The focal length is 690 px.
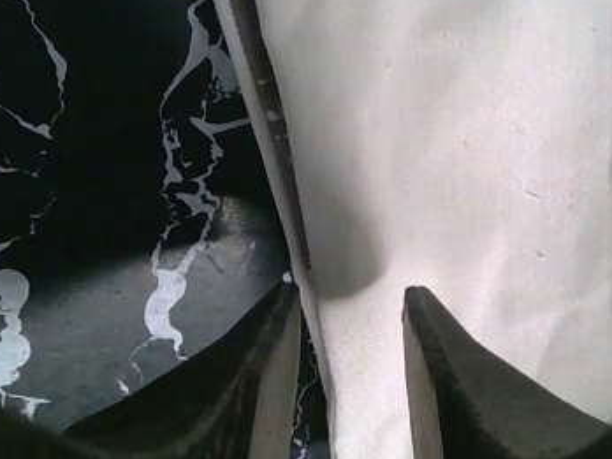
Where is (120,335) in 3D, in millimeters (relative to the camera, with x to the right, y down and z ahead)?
(-42, 24, 162)

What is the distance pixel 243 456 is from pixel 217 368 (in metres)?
0.018

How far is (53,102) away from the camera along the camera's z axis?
13.2cm

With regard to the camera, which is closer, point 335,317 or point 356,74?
point 356,74

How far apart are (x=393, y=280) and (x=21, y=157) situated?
0.085 m

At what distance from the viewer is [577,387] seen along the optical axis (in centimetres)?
19.5

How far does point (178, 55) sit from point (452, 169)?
0.065 meters

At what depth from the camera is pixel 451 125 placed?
15.1cm

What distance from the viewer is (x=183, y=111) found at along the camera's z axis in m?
0.144

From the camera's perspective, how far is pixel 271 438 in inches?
4.11

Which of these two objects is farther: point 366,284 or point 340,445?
point 340,445

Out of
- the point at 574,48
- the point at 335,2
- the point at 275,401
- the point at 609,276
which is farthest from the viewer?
the point at 609,276

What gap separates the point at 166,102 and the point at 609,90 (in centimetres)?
10.2

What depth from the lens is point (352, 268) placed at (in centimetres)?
16.0

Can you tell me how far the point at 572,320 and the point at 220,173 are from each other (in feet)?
0.341

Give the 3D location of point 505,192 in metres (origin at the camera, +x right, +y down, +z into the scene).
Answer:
(0.048, -0.009, 0.164)

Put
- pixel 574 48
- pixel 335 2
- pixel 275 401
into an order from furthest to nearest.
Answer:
1. pixel 574 48
2. pixel 335 2
3. pixel 275 401

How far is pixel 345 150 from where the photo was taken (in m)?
0.144

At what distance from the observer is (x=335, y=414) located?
0.181 metres

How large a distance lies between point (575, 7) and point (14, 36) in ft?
0.371

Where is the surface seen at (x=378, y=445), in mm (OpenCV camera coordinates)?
(21, 60, 193)

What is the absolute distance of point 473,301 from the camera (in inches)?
6.95

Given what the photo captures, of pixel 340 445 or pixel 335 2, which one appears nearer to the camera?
pixel 335 2
